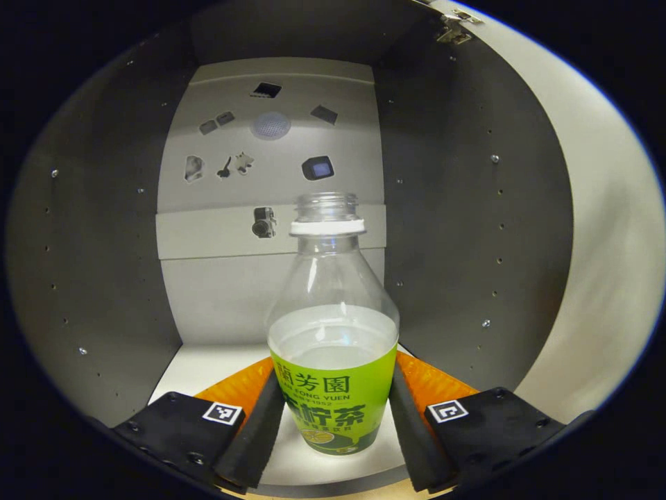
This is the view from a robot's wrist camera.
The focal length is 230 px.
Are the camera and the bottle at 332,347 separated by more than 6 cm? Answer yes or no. Yes.
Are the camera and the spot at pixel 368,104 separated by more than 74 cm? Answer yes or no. No.
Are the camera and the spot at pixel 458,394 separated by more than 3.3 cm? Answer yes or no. Yes.
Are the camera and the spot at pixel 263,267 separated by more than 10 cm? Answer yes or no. Yes.
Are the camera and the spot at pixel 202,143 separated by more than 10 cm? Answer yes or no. Yes.
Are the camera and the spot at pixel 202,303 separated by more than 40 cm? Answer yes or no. No.
